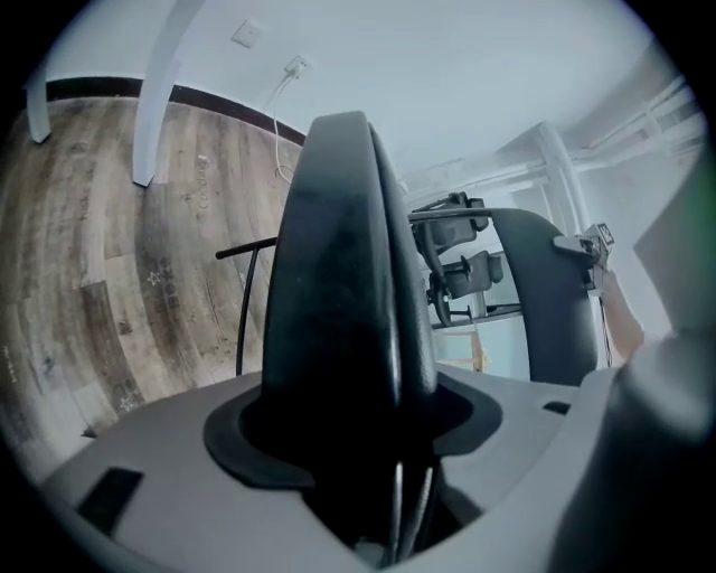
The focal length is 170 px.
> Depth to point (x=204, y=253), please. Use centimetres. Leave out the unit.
41.1
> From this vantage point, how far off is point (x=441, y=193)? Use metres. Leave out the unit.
1.625
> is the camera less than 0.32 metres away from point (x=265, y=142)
No.
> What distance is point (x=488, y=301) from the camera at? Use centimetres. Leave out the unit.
209.5
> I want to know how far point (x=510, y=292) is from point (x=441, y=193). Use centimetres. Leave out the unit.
171.3
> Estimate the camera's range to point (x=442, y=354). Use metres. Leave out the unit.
2.552
